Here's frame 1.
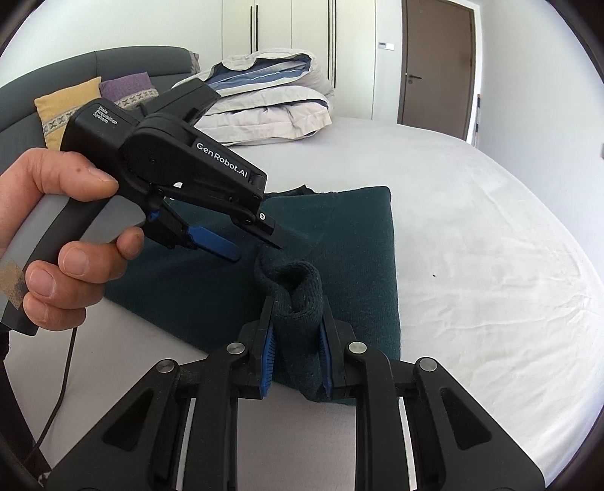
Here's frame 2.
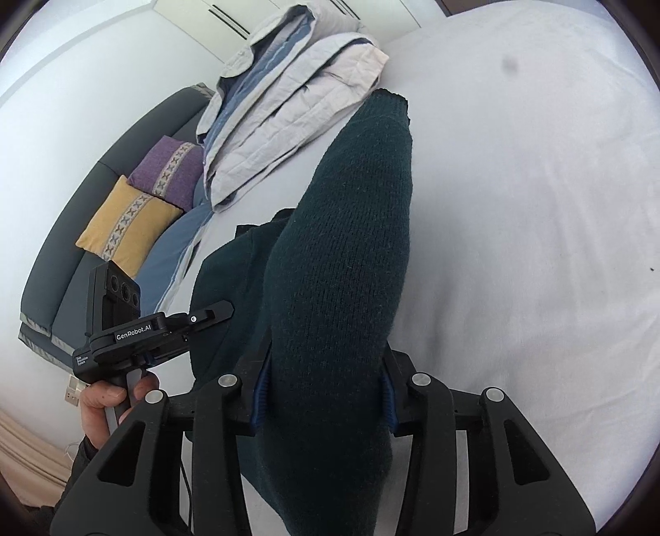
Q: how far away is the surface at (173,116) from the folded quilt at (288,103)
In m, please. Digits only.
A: 1.285
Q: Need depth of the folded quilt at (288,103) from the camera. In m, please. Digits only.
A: 0.493
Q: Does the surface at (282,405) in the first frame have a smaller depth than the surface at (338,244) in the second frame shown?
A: no
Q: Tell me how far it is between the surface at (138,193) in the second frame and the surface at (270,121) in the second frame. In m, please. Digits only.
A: 0.852
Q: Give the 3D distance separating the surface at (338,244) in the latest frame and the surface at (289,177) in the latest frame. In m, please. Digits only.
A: 0.460
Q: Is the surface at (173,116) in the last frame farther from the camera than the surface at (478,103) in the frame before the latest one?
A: no
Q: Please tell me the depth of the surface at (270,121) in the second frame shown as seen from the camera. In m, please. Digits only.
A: 0.527
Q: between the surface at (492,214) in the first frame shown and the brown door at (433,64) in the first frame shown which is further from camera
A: brown door at (433,64) in the first frame shown
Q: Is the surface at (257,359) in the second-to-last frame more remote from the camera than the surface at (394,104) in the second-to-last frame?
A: no
